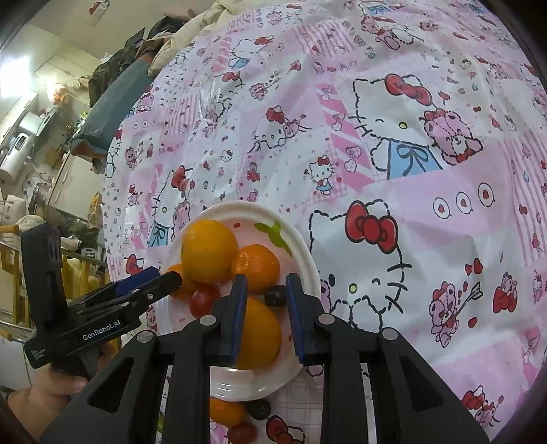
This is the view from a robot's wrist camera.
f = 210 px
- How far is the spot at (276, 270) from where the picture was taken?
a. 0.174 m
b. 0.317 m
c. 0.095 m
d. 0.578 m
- a.
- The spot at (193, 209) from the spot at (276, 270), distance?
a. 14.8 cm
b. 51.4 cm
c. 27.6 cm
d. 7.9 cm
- a.
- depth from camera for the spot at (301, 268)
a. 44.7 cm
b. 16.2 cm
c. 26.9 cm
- b.
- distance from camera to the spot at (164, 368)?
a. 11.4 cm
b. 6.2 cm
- b.
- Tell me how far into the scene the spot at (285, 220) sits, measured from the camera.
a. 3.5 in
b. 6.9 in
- b.
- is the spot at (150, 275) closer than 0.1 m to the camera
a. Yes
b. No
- b.
